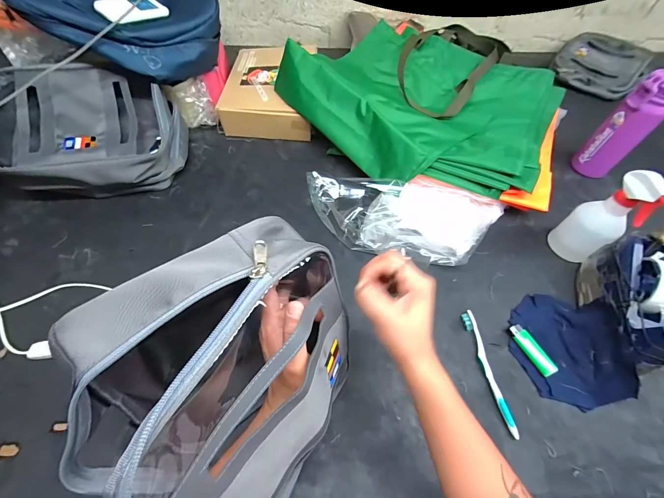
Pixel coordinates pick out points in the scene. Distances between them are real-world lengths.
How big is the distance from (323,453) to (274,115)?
634mm

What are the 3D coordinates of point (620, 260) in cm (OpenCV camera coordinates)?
(45.2, 1.7, 47.9)

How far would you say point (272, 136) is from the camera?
71.3 cm

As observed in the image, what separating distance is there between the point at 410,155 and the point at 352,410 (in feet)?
1.452

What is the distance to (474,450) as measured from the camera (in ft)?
0.907

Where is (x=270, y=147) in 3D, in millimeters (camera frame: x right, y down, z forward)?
(-146, -240, 722)

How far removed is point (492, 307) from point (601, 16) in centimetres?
111.7

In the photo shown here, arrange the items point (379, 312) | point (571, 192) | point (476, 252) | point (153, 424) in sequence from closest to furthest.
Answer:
point (153, 424) → point (379, 312) → point (476, 252) → point (571, 192)

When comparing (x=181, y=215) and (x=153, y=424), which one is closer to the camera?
(x=153, y=424)

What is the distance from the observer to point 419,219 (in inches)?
23.78

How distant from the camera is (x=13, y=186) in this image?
594mm

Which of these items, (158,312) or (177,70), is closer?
(158,312)

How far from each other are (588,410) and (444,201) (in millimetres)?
406

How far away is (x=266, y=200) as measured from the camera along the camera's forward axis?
2.087ft

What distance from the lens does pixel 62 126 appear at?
1.807ft

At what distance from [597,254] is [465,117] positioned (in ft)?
1.277

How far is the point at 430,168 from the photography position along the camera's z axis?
61.0 cm

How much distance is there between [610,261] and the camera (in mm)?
498

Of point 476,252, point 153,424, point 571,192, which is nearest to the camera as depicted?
point 153,424

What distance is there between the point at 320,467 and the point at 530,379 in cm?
32.9

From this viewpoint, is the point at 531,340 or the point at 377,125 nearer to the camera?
the point at 531,340

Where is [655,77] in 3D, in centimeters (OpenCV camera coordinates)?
(59.1, -31.3, 55.7)

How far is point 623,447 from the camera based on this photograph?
0.415 m
